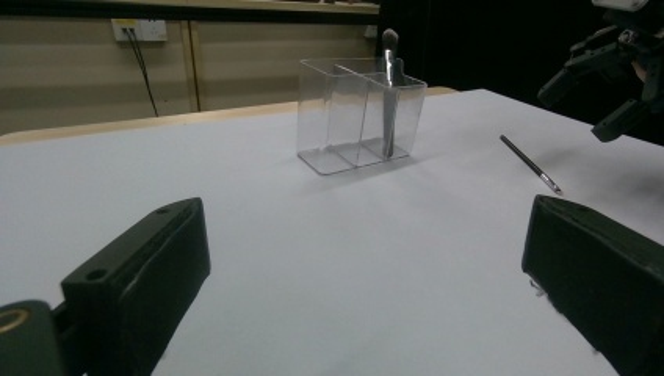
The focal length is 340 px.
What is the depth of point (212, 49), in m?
1.418
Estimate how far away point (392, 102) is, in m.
0.338
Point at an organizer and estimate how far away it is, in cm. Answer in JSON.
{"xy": [360, 102], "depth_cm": 31.6}
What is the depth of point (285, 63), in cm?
164.4
